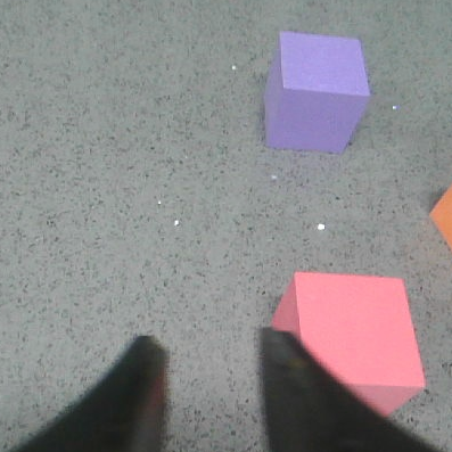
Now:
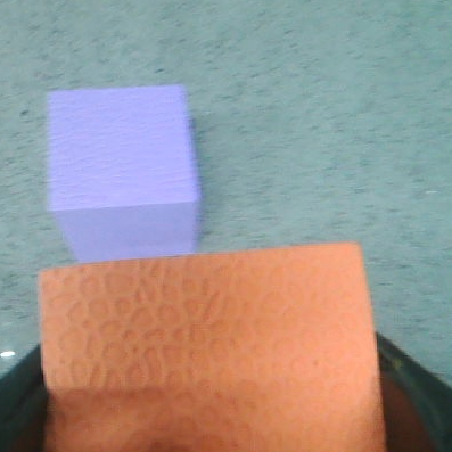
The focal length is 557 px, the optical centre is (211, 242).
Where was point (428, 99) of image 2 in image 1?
out of view
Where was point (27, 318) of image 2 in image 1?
[237, 170]
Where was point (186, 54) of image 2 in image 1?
hidden
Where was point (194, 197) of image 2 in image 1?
[368, 94]
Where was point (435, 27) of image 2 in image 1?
out of view
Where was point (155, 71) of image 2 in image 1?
hidden
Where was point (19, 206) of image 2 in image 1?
[229, 111]
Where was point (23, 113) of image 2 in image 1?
[230, 61]
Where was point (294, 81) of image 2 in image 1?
[406, 70]
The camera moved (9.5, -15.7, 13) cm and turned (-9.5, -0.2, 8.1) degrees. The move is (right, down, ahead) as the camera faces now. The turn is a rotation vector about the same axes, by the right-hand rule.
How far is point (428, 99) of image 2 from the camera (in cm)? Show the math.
Same point in image 1: out of view, so can't triangulate
Depth ~ 32.8 cm
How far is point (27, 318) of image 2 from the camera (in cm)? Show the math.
Same point in image 1: (237, 170)
Lens distortion: small
With the camera's turn undone = (237, 170) rotated by (9.5, 0.2, -8.1) degrees = (222, 70)
Parallax in y = 70 - 318 = -248 px
Pixels from centre = 70 - 242 = -172 px
Depth = (focal length * move down - pixels from centre * move ahead) / parallax = (557 * (-15.7) - (-172) * 13) / (-248) = (-8744.9 - (-2236)) / (-248) = -6508.9 / (-248) = 26.2 cm
